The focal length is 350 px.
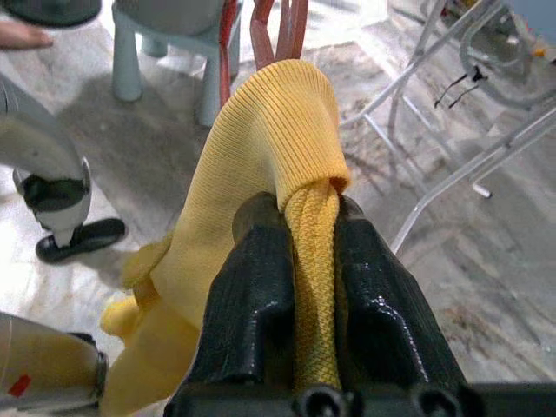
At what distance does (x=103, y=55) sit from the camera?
3.662ft

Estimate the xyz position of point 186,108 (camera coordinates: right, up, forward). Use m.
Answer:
(-0.284, 0.303, 1.106)

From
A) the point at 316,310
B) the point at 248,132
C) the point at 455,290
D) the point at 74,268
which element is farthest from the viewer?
the point at 455,290

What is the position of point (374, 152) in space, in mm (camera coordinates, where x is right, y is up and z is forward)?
(343, 184, 1240)

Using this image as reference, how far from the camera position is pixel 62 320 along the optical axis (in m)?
0.755

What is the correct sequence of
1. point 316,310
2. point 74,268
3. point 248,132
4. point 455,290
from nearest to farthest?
point 316,310, point 248,132, point 74,268, point 455,290

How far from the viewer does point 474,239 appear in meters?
1.175

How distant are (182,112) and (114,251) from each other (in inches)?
18.77

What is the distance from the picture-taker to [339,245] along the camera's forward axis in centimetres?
6.6

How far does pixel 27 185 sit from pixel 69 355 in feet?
0.861

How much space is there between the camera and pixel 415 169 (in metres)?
1.253

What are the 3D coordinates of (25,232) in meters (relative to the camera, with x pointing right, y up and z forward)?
(-0.579, -0.063, 0.814)

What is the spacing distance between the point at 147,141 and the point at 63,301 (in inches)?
18.63

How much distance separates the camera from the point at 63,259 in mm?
806

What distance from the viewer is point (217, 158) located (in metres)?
0.101

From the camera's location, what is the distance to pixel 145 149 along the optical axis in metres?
1.001

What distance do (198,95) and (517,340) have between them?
1.226 m

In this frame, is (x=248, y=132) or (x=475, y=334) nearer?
(x=248, y=132)

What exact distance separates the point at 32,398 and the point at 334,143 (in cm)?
36.1

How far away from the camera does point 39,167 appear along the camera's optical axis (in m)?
0.445

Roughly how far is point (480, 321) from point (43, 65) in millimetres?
1487

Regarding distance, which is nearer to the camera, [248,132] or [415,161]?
[248,132]
